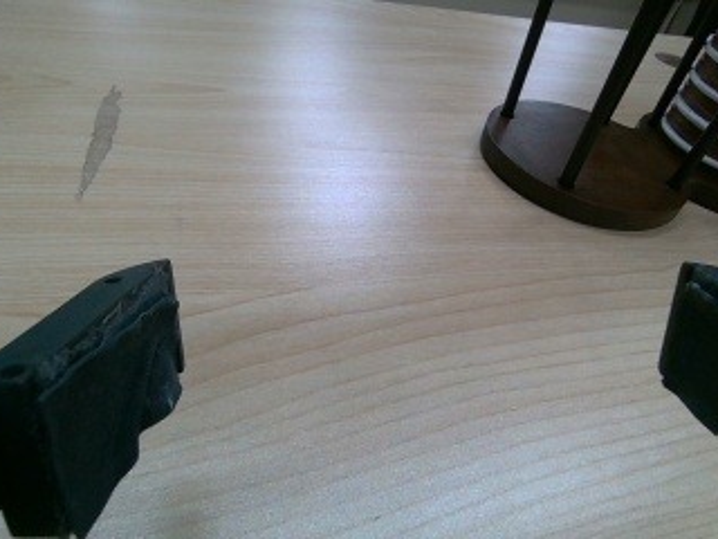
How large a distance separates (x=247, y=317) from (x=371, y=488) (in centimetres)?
6.4

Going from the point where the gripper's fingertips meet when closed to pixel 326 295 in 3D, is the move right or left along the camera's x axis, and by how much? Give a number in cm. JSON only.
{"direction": "left", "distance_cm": 2.3}

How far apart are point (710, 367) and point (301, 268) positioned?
12.3 centimetres

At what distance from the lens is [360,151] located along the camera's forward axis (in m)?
0.238

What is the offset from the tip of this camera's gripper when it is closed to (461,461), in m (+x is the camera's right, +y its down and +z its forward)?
(0.015, 0.044, 0.016)

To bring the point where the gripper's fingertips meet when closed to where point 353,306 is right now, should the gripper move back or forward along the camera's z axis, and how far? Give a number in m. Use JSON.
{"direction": "forward", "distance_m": 0.050}

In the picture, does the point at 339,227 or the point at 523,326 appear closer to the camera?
the point at 523,326

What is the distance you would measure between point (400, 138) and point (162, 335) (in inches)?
7.85

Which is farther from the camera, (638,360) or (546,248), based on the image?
(546,248)

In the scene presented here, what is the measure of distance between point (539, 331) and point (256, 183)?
12.6 cm

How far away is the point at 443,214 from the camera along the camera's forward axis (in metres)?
0.210

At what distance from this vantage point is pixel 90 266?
159 mm

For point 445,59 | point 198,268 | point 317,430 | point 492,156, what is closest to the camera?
point 317,430

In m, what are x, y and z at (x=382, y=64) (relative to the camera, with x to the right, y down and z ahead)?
(0.016, -0.137, 0.324)

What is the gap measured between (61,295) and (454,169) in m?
0.174

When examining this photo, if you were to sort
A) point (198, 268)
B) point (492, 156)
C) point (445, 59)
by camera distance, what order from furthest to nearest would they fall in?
point (445, 59), point (492, 156), point (198, 268)

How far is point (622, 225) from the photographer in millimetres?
221

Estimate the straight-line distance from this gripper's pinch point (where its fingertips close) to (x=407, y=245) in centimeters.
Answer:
8.0

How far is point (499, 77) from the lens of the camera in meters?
0.344

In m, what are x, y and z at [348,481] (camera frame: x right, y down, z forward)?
(-0.003, 0.053, 0.121)

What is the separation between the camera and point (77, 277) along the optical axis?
155 mm

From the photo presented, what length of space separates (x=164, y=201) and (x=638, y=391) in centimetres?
18.1

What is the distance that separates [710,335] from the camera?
0.078 metres

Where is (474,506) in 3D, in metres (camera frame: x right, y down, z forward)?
(0.029, 0.059, 0.121)

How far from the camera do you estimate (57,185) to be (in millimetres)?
185

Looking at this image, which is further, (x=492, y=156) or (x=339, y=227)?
(x=492, y=156)

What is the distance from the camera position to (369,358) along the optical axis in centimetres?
14.9
